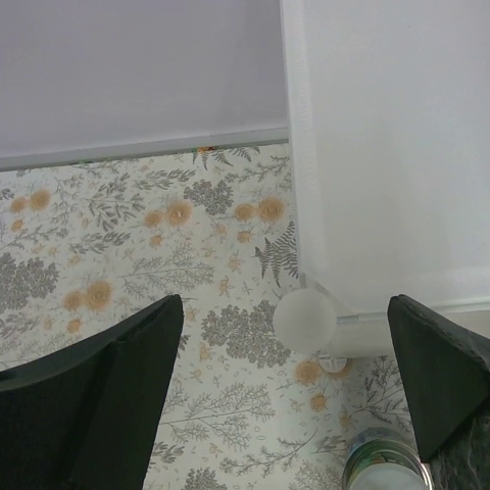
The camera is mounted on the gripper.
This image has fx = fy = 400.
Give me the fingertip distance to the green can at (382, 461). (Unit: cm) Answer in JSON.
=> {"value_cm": 24.2}
